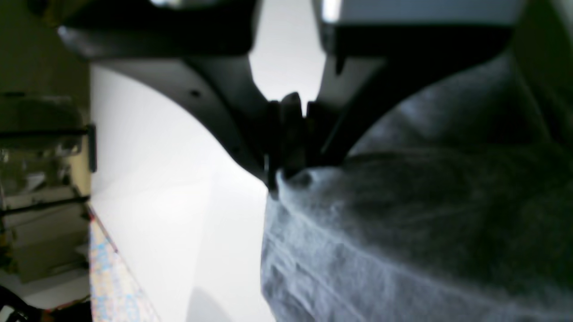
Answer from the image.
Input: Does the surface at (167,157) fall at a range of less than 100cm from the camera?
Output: yes
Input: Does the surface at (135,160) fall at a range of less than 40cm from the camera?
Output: no
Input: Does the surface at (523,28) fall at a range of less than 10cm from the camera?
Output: no
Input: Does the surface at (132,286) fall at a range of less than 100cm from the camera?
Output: yes
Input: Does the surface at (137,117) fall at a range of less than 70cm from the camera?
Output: yes
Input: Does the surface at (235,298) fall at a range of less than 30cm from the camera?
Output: no
